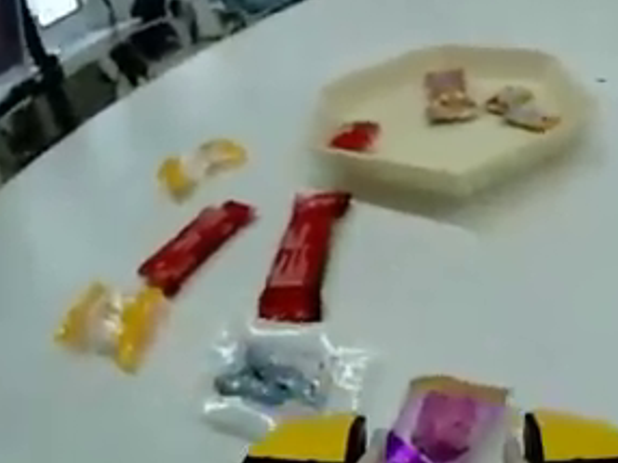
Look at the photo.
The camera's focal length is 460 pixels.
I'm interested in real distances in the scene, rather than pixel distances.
distance from point (191, 182) to point (575, 303) is roughly 29.5 cm
distance from point (206, 139) to point (243, 141) is roughly 5.6 cm
distance from point (482, 122) to point (398, 258) is roughly 14.5 cm
